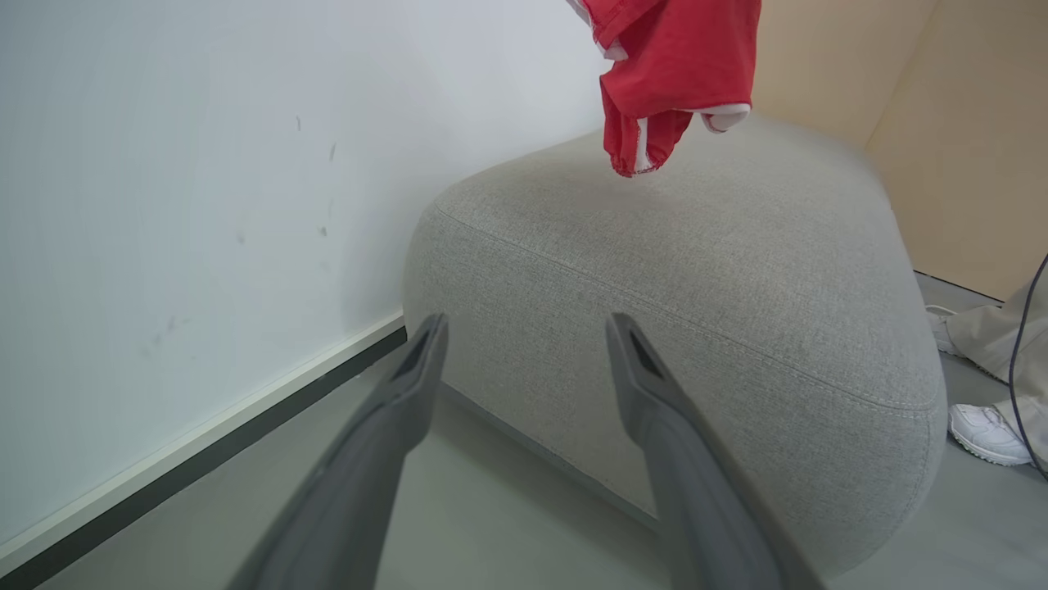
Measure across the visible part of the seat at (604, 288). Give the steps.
True size ≈ 51.0 cm
Edges: (415, 230), (946, 394)
Size in pixels = √((946 - 415)² + (394 - 230)²) = 556 px
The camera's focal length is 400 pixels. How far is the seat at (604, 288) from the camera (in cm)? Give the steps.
Distance from the camera = focal length × true size / size in pixels = 400 × 51.0 / 556 = 36.7 cm
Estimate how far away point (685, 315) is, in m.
0.332
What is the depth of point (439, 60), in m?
0.528
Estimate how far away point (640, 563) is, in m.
0.469
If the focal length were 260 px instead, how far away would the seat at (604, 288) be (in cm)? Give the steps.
Distance from the camera = focal length × true size / size in pixels = 260 × 51.0 / 556 = 23.8 cm
